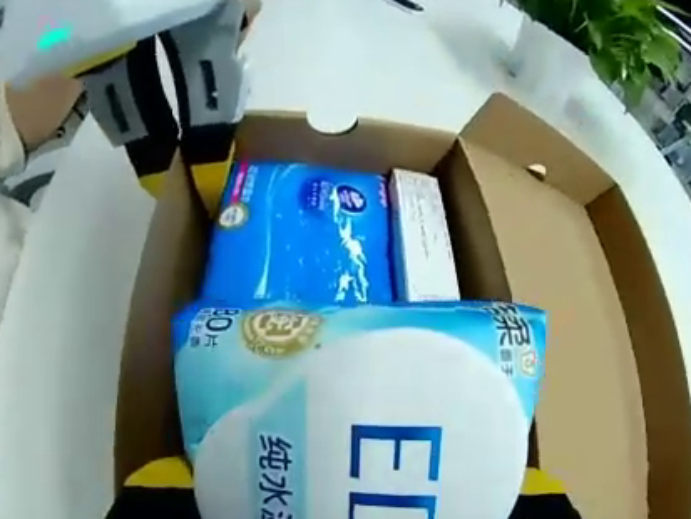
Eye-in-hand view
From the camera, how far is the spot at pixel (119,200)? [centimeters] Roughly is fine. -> 24 cm
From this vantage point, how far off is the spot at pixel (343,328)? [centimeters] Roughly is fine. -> 7 cm
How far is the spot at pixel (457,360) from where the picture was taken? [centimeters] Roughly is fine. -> 6 cm
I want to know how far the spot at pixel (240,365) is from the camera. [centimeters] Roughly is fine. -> 7 cm
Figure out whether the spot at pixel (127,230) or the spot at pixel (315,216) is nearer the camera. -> the spot at pixel (315,216)
